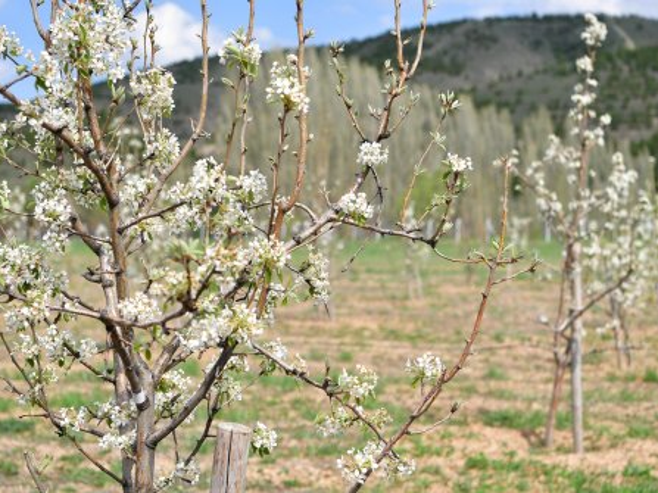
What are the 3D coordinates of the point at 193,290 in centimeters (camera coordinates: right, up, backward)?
(-35, -11, -233)

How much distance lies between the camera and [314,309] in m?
21.4

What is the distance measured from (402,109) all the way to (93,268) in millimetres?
1190

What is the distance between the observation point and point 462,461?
28.5ft

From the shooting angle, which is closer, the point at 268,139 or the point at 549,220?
the point at 549,220

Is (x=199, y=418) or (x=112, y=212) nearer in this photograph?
(x=112, y=212)

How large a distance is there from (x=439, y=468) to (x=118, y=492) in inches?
112

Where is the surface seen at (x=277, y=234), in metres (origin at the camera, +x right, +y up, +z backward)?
(-0.16, 0.04, -2.87)

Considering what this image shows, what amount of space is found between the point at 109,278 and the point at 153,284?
52cm

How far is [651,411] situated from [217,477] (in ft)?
28.6

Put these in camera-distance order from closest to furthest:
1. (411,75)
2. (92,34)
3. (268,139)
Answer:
(92,34) → (411,75) → (268,139)

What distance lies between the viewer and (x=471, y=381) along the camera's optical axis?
1278 centimetres

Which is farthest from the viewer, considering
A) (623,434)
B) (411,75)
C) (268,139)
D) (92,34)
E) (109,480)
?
(268,139)

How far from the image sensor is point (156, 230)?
321cm

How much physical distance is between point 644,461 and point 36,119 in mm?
7346

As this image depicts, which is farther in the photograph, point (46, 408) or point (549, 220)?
point (549, 220)

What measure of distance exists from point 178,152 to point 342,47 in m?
0.67

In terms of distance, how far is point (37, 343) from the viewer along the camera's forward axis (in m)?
3.11

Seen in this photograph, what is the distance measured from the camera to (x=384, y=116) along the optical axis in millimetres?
3101

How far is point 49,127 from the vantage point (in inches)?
100

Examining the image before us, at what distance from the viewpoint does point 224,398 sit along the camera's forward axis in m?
3.30

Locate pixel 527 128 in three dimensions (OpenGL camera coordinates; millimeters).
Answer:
(12584, 7460, -57742)

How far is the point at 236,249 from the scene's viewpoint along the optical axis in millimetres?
2376
